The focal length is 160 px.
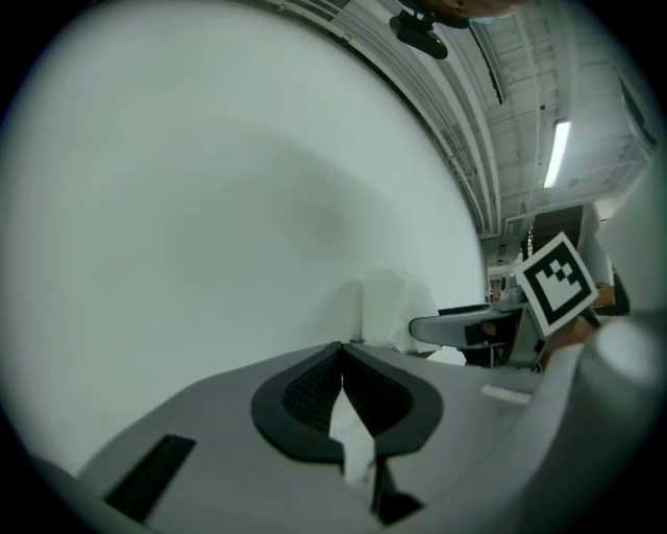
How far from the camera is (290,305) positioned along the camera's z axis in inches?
7.48

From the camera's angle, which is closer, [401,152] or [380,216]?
[380,216]

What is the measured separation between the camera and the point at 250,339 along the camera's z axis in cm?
15.6

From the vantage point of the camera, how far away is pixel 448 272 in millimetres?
649

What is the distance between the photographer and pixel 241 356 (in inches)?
5.75

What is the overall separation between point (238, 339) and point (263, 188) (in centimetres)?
18.7

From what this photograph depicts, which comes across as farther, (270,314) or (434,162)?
(434,162)

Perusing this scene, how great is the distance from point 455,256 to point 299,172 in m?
0.97

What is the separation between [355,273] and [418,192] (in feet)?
1.58

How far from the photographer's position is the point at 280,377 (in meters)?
0.06

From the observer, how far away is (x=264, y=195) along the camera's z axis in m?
0.18

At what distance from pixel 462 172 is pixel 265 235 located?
2105 millimetres

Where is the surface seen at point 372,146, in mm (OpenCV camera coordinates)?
(105, -335, 370)

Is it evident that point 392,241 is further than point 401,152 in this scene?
No

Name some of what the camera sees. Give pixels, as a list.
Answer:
- roll (394,309)

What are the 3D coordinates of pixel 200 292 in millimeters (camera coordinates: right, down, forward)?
(-138, 27, 132)

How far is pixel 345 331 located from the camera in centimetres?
23.6

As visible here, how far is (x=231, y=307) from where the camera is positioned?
149mm
